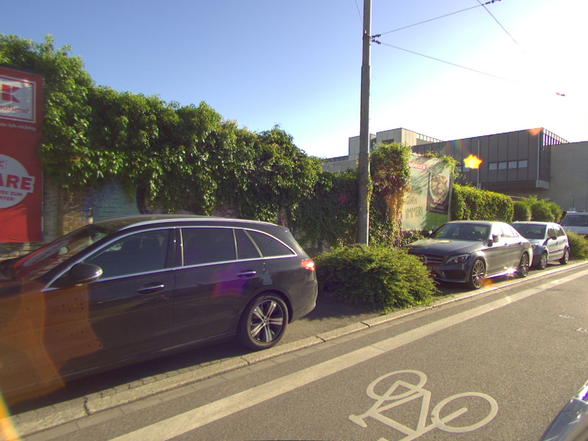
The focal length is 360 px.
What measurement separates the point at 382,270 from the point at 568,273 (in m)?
7.35

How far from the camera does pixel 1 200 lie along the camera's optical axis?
549 cm

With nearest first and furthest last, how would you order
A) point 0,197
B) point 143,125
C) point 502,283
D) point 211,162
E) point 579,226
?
point 0,197
point 143,125
point 211,162
point 502,283
point 579,226

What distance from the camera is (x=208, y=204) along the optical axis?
768 cm

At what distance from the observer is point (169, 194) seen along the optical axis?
714cm

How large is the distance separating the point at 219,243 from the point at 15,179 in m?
3.57

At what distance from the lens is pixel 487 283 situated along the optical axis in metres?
8.37

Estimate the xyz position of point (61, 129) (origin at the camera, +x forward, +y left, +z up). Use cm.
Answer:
(582, 374, 141)

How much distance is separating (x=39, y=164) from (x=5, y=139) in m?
0.54

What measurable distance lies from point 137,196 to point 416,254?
604 cm

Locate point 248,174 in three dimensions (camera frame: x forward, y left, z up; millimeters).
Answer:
(8199, 1032, 1006)

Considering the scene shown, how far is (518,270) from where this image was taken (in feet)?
31.6

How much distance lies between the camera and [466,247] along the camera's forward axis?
7855 millimetres

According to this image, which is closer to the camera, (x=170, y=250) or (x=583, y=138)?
(x=170, y=250)

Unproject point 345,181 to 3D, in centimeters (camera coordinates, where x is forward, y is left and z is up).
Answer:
(1038, -146, 106)

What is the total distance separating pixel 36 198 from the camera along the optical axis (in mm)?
5775

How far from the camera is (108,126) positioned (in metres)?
6.65

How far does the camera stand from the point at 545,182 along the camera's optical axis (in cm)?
4966

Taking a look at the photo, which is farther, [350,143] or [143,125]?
[350,143]

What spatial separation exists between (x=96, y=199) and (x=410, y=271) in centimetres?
575

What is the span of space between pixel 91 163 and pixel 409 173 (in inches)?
380

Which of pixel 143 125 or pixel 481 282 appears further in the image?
pixel 481 282

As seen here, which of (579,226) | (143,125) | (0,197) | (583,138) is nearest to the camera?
(0,197)
